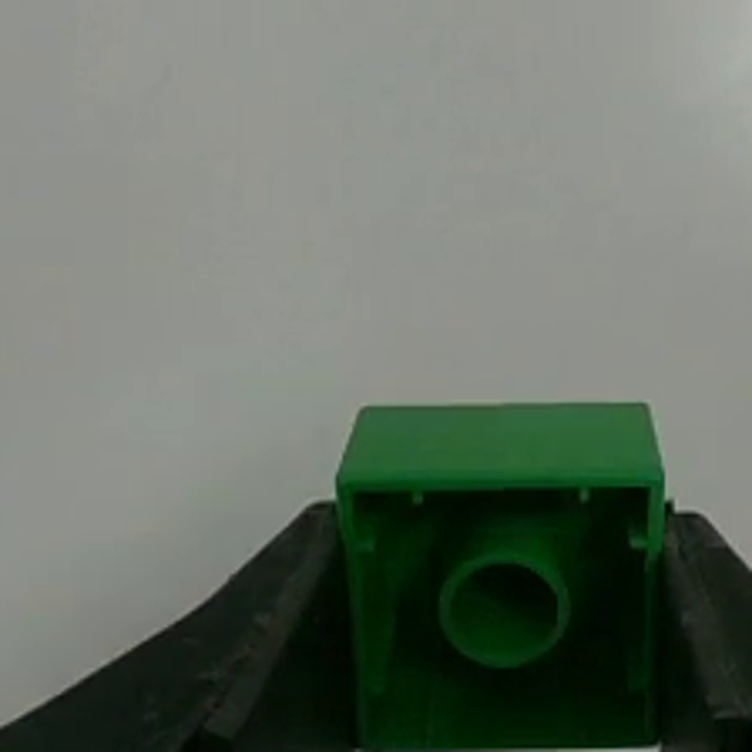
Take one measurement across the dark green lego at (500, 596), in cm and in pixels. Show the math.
Physical span ≈ 3.5 cm
Edge pixels: (500, 407), (500, 746)
Span in pixels = 746 - 407 = 339 px
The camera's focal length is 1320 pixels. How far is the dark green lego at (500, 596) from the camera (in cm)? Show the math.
Distance from the camera = focal length * physical span / span in pixels = 1320 * 3.5 / 339 = 13.6 cm
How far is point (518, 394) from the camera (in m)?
0.37
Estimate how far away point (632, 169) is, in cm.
36.1
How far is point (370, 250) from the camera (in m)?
0.37
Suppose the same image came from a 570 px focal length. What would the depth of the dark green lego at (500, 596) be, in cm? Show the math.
Distance from the camera = focal length * physical span / span in pixels = 570 * 3.5 / 339 = 5.9 cm
